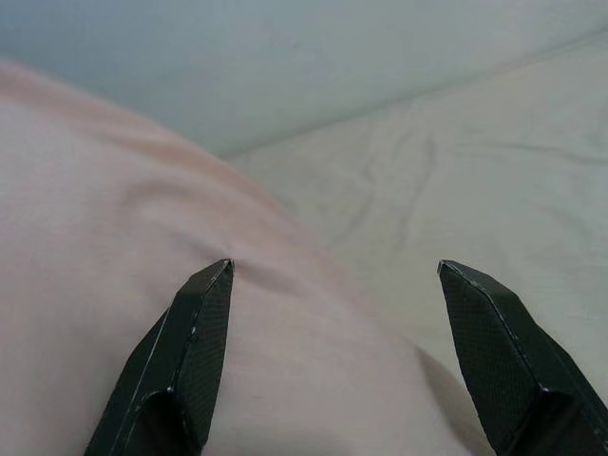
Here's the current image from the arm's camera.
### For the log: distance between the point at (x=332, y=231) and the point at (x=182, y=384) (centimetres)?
About 52.4 centimeters, straight-line.

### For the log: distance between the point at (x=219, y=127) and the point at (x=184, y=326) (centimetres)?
About 83.6 centimeters, straight-line.

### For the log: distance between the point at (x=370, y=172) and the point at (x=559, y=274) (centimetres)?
About 34.3 centimeters, straight-line.

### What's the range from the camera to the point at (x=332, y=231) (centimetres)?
It's about 58.9 centimeters away.

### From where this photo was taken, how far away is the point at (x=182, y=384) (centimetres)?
The depth is 7.0 centimeters.

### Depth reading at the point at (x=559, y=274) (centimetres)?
Close to 43.1 centimeters.

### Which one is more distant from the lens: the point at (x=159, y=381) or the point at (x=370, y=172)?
The point at (x=370, y=172), I'd say.

